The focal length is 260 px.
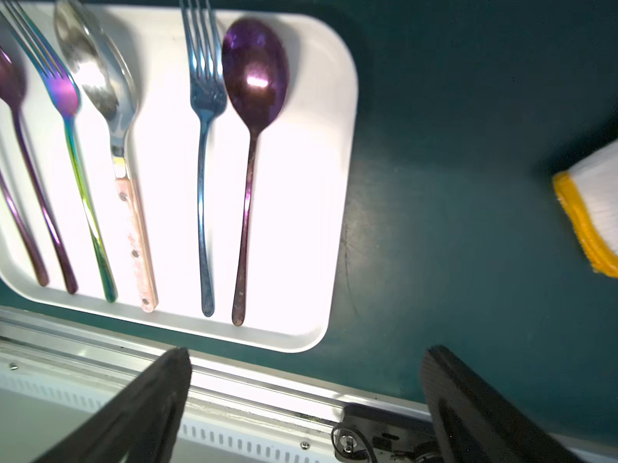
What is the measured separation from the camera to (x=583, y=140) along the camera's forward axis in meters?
0.150

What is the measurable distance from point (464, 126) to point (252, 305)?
19.1cm

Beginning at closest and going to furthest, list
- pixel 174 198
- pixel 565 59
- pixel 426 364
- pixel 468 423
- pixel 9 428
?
pixel 468 423, pixel 426 364, pixel 565 59, pixel 174 198, pixel 9 428

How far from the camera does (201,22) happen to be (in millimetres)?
143

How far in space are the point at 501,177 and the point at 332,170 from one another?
102 millimetres

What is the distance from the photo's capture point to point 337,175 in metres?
0.170

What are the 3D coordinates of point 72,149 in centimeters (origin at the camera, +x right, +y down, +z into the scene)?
(-17.6, -5.7, 18.4)

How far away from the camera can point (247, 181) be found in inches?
6.98

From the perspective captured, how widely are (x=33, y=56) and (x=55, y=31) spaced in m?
0.023

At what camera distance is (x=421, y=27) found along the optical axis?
0.139m

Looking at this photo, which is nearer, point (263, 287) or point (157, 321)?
point (263, 287)

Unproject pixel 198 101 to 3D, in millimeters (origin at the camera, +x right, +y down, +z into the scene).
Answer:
(-71, -78, 161)

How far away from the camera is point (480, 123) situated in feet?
0.501

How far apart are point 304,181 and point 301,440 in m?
0.254

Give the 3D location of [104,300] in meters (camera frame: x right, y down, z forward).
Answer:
(-0.193, 0.060, 0.239)

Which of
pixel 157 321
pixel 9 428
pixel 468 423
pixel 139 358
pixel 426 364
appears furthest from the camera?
pixel 9 428

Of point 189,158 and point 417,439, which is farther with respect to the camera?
point 417,439

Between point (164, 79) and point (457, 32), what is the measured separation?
0.571 ft

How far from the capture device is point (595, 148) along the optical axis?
151 mm

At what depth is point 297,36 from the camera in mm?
143

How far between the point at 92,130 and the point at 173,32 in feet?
0.300

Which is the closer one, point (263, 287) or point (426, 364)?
point (426, 364)

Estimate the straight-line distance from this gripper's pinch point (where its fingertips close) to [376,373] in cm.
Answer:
16.0

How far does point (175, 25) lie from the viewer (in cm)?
15.0

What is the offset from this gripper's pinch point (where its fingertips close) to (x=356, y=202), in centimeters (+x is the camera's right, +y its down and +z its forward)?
(3.1, -6.7, 8.2)

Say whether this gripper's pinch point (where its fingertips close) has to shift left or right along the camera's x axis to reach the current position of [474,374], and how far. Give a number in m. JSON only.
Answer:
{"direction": "right", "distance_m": 0.048}

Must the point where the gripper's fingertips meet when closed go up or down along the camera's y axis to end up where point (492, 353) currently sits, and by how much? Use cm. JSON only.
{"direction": "down", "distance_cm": 3.9}
